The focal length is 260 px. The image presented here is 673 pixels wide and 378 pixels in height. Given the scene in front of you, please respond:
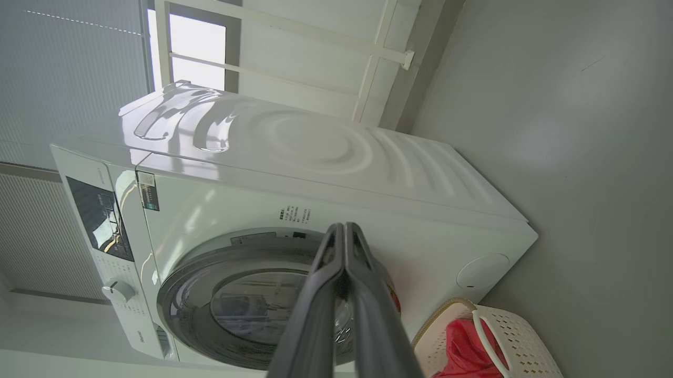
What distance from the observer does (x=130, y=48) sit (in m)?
1.22

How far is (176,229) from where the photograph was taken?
0.42m

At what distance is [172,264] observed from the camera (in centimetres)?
46.5

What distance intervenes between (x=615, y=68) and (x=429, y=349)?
67.4 centimetres

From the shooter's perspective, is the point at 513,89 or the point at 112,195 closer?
the point at 112,195

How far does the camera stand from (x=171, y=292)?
44.1 centimetres

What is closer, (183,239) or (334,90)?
(183,239)

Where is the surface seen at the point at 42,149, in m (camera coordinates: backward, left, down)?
(-1.418, 1.680, -0.353)

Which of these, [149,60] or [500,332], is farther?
[149,60]

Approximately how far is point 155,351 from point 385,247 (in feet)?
2.01

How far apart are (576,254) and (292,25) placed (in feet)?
3.97

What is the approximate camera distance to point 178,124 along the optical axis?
0.49m

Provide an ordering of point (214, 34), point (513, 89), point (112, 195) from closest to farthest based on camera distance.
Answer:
point (112, 195) < point (513, 89) < point (214, 34)

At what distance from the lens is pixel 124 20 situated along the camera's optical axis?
115.9 cm

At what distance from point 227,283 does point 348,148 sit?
37.6 cm

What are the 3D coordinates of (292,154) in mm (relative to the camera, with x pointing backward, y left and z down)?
(-501, 83, -108)

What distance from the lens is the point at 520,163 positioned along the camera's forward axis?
1.928ft

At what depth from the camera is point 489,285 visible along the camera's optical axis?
0.56 m

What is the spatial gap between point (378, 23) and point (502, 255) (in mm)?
1116

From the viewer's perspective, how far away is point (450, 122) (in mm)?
902

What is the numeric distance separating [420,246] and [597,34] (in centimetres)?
51.5

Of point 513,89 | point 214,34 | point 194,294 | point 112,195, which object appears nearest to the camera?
point 112,195

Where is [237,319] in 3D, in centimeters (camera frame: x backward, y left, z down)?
(-57.2, 21.5, 24.3)
